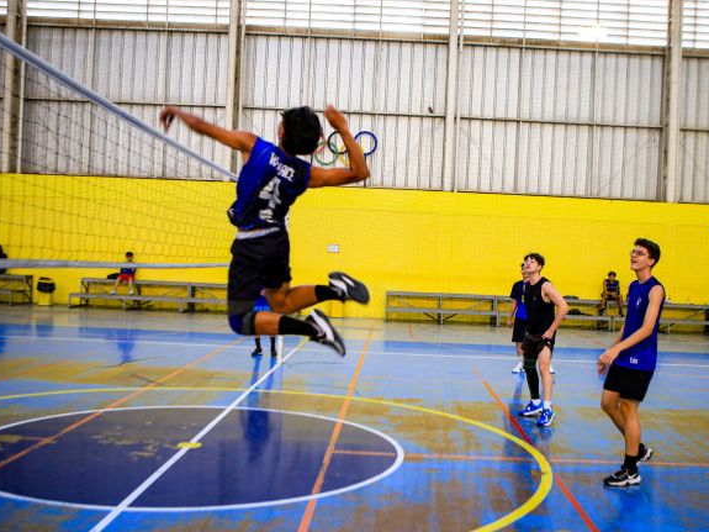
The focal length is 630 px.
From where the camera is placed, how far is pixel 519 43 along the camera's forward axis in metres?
19.4

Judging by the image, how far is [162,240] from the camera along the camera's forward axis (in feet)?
60.4

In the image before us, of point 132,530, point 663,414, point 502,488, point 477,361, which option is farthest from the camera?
point 477,361

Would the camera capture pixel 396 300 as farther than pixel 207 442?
Yes

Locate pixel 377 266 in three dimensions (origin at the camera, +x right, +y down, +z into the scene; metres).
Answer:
(0.71, 0.00, 19.13)

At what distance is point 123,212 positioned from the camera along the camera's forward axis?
18627 mm

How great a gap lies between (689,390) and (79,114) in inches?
694

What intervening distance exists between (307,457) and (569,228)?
15581mm

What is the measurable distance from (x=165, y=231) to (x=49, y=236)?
11.3 feet

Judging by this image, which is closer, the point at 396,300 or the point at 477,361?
the point at 477,361

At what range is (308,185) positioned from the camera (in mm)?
3997

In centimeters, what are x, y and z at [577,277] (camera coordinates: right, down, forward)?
(666, 33, 1897)

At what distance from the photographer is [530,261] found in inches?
289

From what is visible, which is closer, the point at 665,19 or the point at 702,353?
the point at 702,353

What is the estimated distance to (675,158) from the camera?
747 inches

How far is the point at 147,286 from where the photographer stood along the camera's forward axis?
1899cm

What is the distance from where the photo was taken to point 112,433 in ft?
18.6

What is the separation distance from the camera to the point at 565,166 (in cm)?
1945

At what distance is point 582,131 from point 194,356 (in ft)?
47.1

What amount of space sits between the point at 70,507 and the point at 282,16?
1795cm

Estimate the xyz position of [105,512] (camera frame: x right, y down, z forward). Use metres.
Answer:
(-1.56, 1.55, 3.96)

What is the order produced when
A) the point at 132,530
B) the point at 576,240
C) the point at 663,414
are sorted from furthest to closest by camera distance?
the point at 576,240
the point at 663,414
the point at 132,530

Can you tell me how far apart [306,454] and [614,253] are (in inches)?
632
